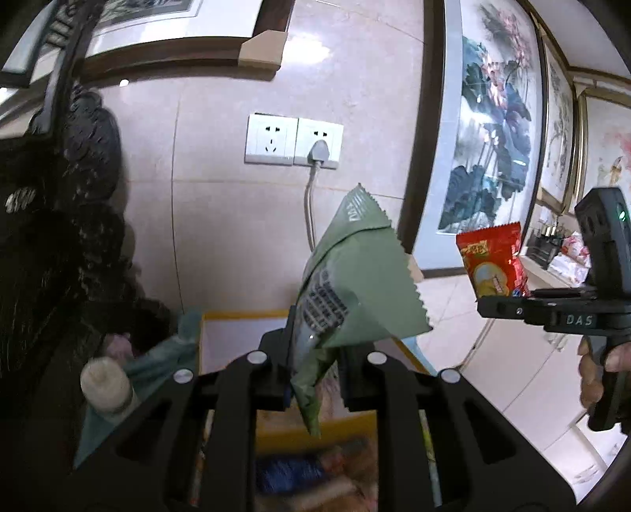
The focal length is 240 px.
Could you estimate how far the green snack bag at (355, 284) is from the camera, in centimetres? approximately 6.9 cm
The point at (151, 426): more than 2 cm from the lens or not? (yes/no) yes
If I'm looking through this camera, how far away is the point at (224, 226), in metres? approximately 0.419 m
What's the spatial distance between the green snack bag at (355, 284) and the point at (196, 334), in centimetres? approximately 45.7 cm
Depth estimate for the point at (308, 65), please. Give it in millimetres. approximately 338 mm
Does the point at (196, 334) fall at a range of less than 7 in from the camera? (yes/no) no
